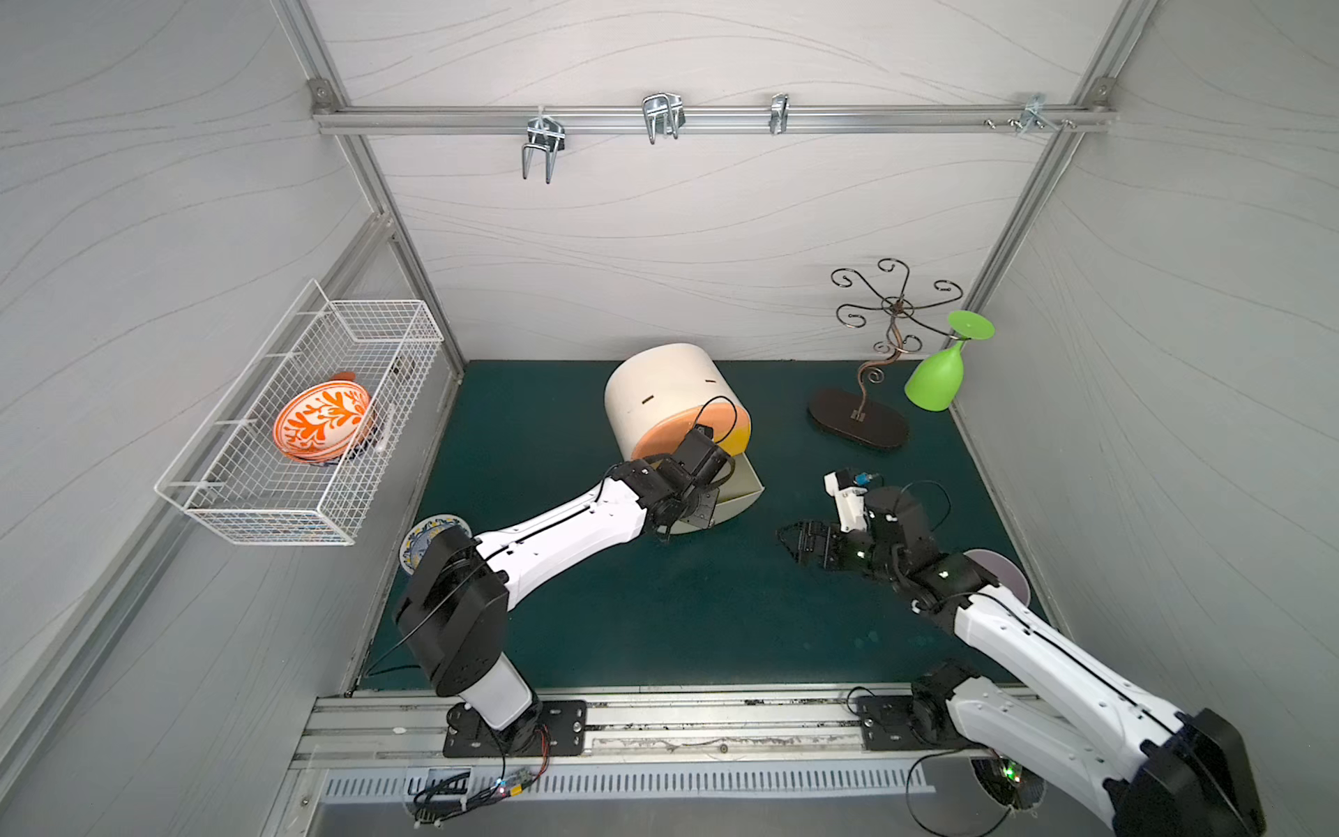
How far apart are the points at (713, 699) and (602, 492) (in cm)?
44.0
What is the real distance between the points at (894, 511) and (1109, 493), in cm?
44.9
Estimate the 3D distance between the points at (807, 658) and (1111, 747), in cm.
43.8
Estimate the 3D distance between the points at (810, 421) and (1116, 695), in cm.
72.9
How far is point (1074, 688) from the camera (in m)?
0.47
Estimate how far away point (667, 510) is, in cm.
59.6
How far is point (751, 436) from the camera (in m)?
0.94
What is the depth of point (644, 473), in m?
0.61
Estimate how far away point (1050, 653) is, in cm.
49.2
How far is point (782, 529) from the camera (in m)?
0.77
